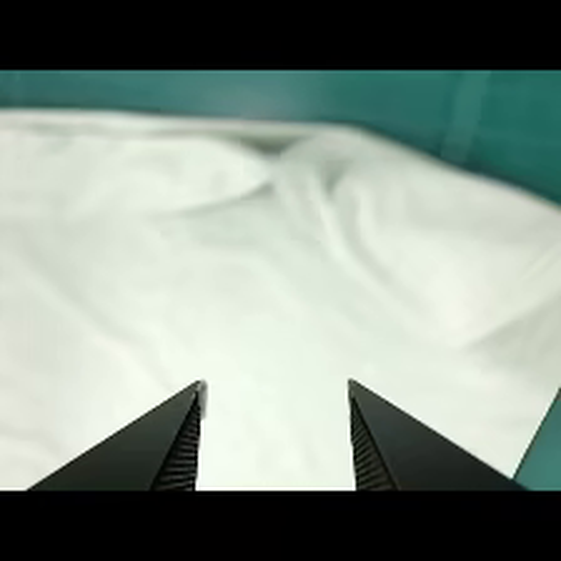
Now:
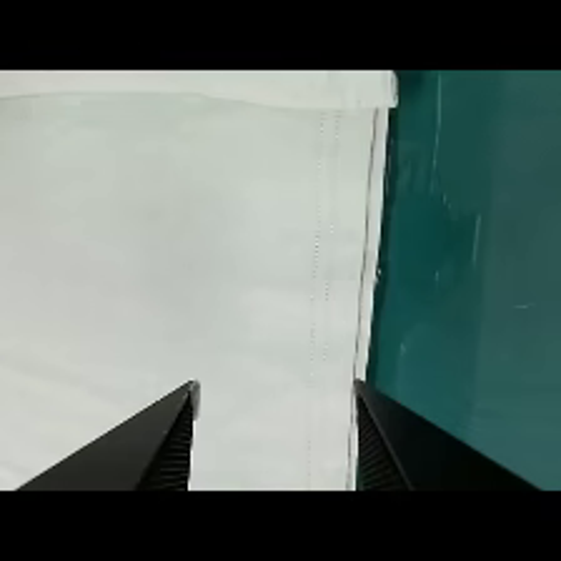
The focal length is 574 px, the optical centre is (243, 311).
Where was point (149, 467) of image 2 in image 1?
on the gripper
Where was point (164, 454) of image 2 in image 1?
on the gripper
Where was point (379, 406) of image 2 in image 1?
on the gripper
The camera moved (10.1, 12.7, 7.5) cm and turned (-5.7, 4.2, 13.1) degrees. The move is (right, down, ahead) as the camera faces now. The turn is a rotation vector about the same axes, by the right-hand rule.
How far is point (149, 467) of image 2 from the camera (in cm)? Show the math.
In image 1: it moves with the camera, so can't triangulate
Depth by eye ≈ 12.0 cm
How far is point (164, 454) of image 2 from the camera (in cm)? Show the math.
In image 1: it moves with the camera, so can't triangulate
Depth by eye ≈ 13.2 cm
